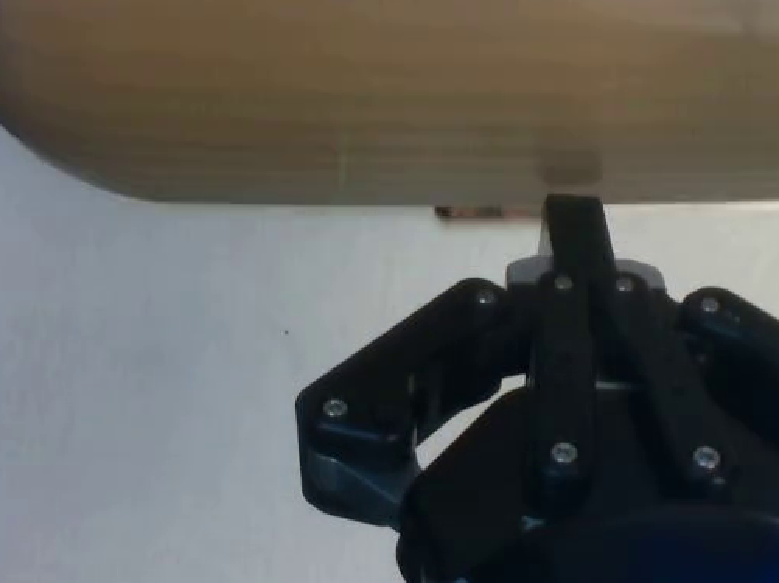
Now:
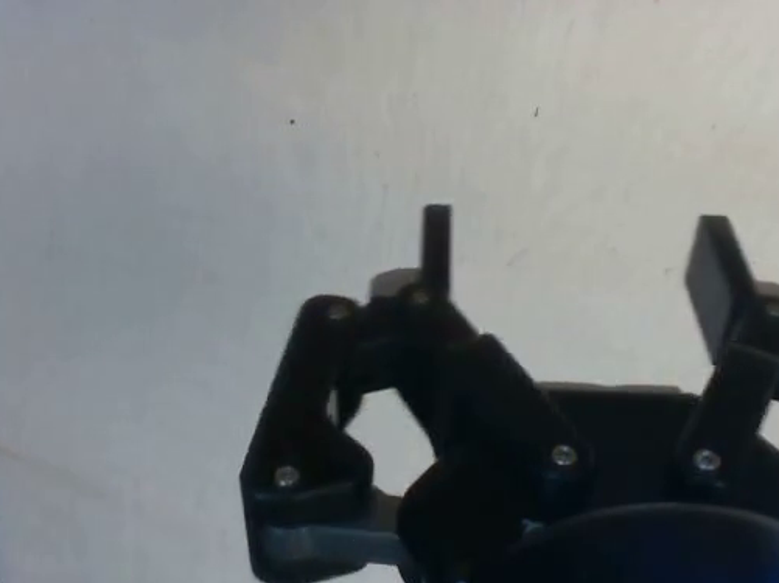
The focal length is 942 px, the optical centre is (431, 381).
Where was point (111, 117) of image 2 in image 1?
[129, 331]
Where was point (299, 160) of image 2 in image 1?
[294, 365]
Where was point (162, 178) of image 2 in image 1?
[171, 381]
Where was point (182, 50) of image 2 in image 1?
[195, 275]
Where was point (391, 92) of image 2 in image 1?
[374, 307]
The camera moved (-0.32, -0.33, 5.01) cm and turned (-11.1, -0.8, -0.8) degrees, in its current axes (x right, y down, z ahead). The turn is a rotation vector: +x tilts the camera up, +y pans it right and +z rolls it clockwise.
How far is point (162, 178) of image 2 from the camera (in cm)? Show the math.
In image 1: (171, 381)
Lens distortion: small
With the camera's turn undone = (171, 381) rotated by (11.1, 0.8, 0.8) degrees = (182, 193)
Shift in x = 182 − 162 = 20 px
Pixels from centre = 182 − 431 = -249 px
Depth = (focal length × move right − pixels from centre × move ahead) / shift = (942 × (-0.32) − (-249) × 5.01) / 20 = (-301.44 − (-1247.49)) / 20 = 946.05 / 20 = 47.3 cm
